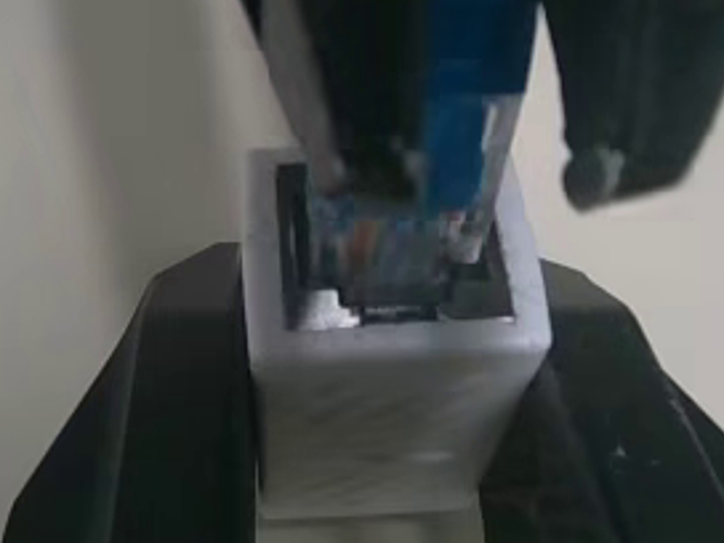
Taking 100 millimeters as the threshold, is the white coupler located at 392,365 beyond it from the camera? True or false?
False
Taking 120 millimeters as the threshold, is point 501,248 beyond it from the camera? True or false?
False
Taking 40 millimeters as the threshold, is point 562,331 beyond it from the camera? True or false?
True
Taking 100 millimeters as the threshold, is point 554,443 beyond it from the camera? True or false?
False
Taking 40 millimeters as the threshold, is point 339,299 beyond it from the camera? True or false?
True
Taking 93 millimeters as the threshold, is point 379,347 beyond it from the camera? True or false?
False
